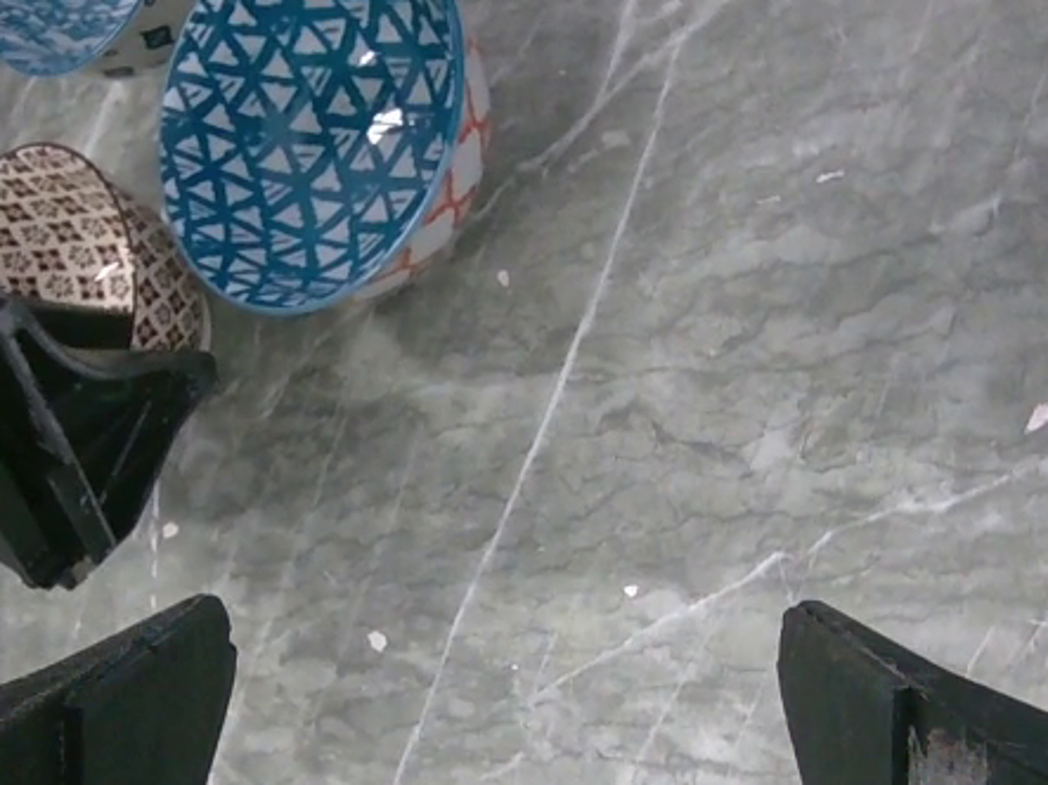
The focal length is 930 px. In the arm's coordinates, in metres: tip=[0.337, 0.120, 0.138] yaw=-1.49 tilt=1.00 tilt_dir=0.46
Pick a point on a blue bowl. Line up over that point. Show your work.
Blue bowl: pixel (313, 100)
Spot straight below the gripper: (754, 572)
Offset right in the picture ≈ -0.143 m
Offset up in the picture ≈ 0.156 m
Picture right, in the arm's axes = (cos(yaw), sin(yaw)) = (cos(-1.49), sin(-1.49)) = (0.081, -0.997)
Picture up, in the arm's axes = (-sin(yaw), cos(yaw)) = (0.997, 0.081)
Move = offset right · picture right + offset up · picture up = -0.143 · (0.081, -0.997) + 0.156 · (0.997, 0.081) = (0.144, 0.155) m
Target = tip + move = (0.337, 0.120) + (0.144, 0.155) = (0.481, 0.275) m
Length of the move = √(0.144² + 0.155²) = 0.212 m
Already lined up (within 0.02 m)? 0.212 ≥ 0.02, so no
